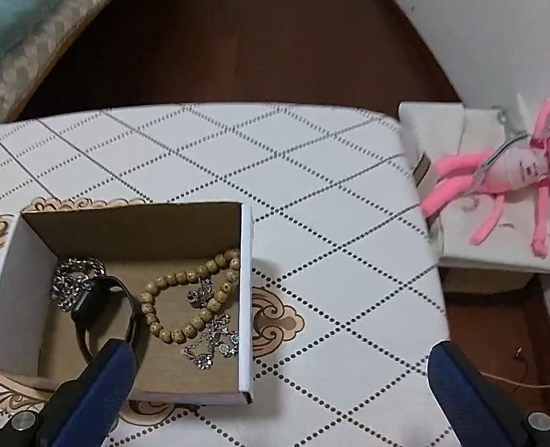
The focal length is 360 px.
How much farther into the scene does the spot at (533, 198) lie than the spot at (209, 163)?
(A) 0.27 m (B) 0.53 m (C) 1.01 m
A
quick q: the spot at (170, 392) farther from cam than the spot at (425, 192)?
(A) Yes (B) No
B
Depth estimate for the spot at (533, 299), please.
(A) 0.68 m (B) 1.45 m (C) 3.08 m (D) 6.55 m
A
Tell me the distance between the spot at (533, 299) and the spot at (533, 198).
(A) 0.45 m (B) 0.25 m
B
